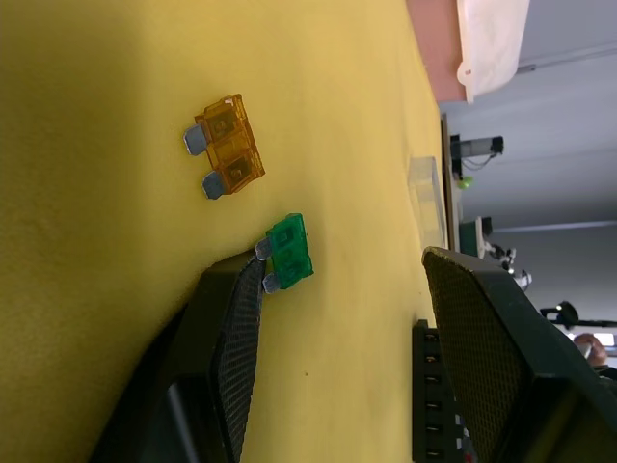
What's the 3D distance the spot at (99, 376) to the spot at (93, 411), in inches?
roughly 0.2 in

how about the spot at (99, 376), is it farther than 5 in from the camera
nope

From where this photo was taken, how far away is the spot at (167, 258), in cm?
roughly 7.4 cm

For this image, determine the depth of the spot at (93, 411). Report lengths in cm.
roughly 6.2 cm

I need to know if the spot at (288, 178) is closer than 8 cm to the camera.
nope

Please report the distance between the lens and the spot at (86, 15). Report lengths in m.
roughly 0.067 m

